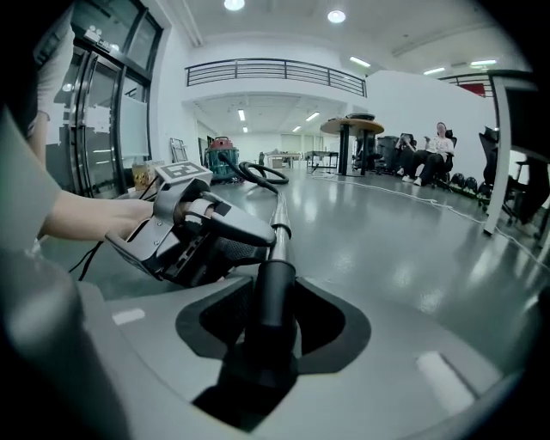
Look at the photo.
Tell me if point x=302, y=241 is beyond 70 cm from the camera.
no

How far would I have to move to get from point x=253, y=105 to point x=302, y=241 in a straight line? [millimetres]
5219 mm

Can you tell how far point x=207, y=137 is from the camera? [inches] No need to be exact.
210 in

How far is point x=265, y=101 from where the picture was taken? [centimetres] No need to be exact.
346 cm

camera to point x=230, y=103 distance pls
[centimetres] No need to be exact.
340 cm

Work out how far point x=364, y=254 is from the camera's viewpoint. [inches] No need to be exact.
10 in

